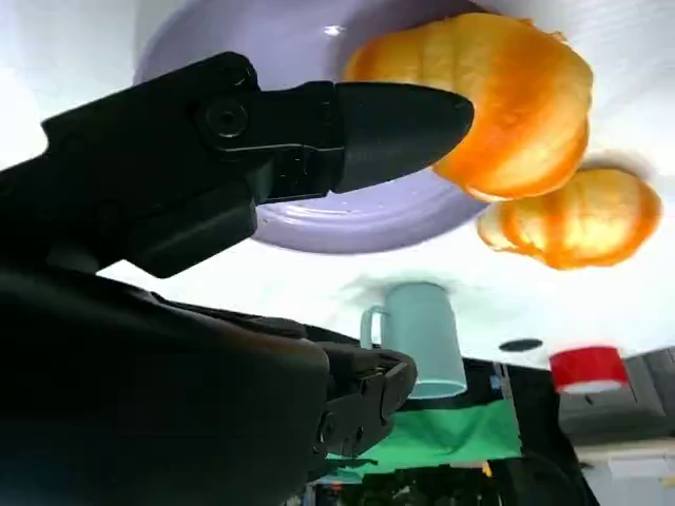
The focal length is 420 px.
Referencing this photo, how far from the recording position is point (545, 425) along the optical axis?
45.35 inches

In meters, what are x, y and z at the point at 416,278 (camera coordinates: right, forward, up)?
(0.074, 0.393, -0.021)

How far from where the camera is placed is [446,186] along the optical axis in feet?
0.85

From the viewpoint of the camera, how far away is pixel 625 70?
201mm

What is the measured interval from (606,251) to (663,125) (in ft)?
0.27

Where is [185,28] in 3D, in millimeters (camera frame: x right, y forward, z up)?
(-66, 177, 99)

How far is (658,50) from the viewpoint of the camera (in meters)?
0.19

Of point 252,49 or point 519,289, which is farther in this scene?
point 519,289

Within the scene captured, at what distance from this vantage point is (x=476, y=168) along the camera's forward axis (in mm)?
160

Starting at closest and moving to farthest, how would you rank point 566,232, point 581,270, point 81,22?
point 81,22 < point 566,232 < point 581,270

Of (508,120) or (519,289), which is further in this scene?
(519,289)

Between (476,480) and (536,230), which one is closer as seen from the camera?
(536,230)

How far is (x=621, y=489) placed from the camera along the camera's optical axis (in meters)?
1.46

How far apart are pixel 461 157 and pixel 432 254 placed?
200 mm

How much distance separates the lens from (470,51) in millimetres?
145

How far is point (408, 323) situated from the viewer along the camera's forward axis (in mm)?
381

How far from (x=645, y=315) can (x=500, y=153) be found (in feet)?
1.44

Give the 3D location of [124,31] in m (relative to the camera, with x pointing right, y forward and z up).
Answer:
(-0.093, 0.179, 0.099)

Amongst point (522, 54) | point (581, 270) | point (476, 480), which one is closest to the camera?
point (522, 54)

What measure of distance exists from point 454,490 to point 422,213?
3.64m

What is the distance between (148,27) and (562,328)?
51.9 centimetres

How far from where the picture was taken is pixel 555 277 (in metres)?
0.39

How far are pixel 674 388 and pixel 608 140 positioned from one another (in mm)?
1504
